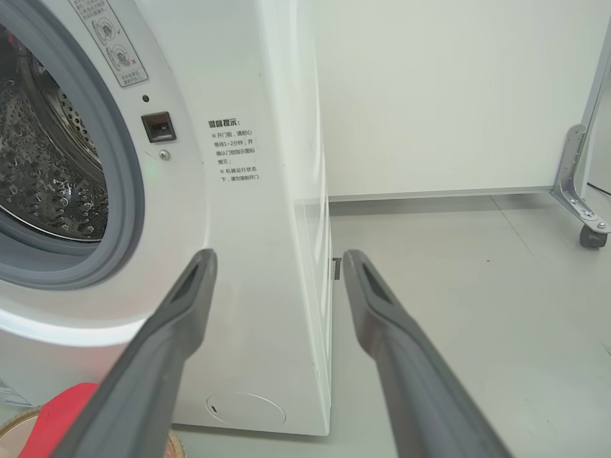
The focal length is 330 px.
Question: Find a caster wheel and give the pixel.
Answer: (x=590, y=238)

